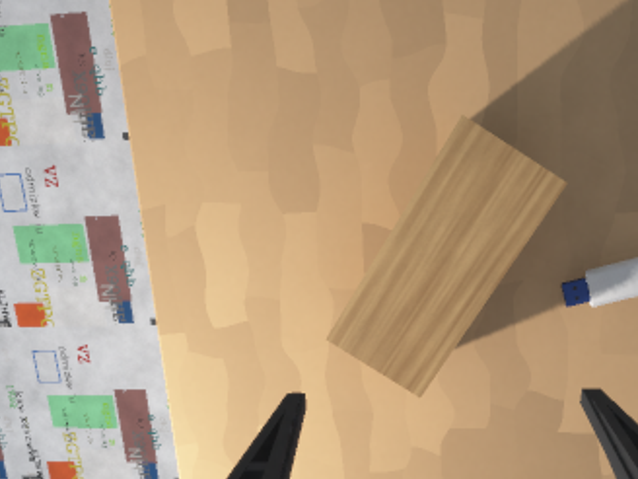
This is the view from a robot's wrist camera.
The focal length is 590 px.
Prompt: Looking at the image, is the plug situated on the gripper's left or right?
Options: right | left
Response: right

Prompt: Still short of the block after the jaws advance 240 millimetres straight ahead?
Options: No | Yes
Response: No

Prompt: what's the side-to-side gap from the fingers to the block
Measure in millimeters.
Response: right by 10 millimetres

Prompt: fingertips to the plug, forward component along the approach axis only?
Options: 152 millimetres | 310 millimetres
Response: 152 millimetres

